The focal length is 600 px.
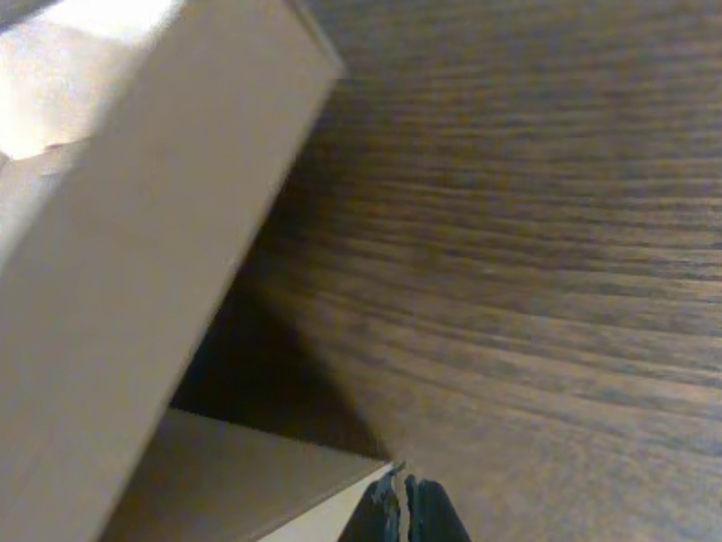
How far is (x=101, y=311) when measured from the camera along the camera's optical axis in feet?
0.335

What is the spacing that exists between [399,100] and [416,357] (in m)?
0.067

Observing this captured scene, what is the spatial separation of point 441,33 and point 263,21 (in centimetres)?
4.5

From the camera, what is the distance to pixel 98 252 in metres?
0.102

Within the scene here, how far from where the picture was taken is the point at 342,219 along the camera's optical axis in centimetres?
17.0

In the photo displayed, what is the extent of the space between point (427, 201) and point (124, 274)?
0.076m

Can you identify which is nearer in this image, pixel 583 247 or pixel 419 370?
pixel 583 247

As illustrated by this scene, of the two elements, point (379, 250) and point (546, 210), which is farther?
point (379, 250)

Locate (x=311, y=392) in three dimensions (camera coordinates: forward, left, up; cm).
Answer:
(18.8, 1.5, -3.8)

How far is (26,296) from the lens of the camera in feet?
0.307

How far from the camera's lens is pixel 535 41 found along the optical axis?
0.128 meters

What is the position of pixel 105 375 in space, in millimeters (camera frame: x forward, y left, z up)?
(103, 43, -18)

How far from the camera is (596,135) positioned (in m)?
0.122

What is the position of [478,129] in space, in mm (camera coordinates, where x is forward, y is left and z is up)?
(139, -28, 33)

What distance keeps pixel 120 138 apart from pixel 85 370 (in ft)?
0.126

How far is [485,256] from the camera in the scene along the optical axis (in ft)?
0.466

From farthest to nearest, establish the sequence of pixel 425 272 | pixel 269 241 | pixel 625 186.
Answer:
pixel 269 241, pixel 425 272, pixel 625 186

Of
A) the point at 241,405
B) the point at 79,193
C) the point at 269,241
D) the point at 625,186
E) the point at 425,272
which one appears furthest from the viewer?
the point at 241,405

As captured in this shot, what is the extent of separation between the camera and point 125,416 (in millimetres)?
107

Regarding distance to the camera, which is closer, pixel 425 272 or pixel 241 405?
pixel 425 272

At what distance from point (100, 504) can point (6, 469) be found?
18 mm

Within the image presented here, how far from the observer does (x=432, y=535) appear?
0.071 m

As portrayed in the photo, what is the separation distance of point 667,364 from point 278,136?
9.4cm
